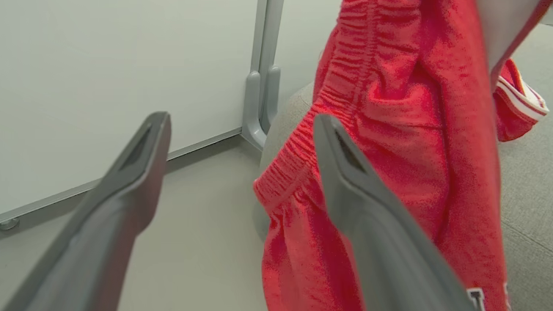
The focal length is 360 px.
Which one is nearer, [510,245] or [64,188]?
[510,245]

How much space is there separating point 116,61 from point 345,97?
1.856ft

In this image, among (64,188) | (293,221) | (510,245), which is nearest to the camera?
(293,221)

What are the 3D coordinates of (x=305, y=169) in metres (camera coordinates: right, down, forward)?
(0.012, 0.005, 0.151)

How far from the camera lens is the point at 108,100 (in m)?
0.618

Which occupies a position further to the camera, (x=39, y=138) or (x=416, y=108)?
(x=39, y=138)

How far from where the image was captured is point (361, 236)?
0.076m

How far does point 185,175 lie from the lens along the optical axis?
2.841 ft

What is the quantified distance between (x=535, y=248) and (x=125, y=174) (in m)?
0.468

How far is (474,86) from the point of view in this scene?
0.403 feet

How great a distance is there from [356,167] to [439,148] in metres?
0.058

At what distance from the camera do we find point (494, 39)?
133 mm

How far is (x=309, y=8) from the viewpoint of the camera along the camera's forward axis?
2.854 feet

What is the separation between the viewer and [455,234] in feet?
0.457

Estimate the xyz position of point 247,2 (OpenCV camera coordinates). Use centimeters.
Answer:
(-5.9, -32.7, 72.6)

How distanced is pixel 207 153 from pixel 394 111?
0.845 meters

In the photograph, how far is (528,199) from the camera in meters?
0.443

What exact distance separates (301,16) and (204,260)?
60.5 centimetres

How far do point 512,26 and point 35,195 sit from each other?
73.0cm

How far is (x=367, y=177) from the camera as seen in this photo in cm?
8.3

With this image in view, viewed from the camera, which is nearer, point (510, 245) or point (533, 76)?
point (510, 245)

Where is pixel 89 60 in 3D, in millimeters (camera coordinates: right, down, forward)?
(-315, -159, 554)

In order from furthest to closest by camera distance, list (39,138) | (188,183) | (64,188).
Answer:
1. (188,183)
2. (64,188)
3. (39,138)
